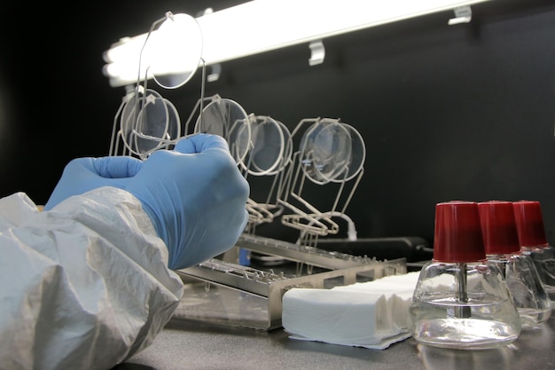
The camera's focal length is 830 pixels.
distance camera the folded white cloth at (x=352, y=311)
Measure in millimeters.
484 millimeters
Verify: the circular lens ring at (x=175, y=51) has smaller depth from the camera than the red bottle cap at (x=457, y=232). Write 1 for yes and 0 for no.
0
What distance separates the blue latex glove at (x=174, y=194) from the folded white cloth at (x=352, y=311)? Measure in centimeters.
12.6 centimeters
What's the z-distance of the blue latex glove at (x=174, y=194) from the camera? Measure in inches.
19.4 inches
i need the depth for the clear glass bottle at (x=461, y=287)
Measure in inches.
19.0 inches
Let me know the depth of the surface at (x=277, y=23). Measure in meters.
0.813 meters
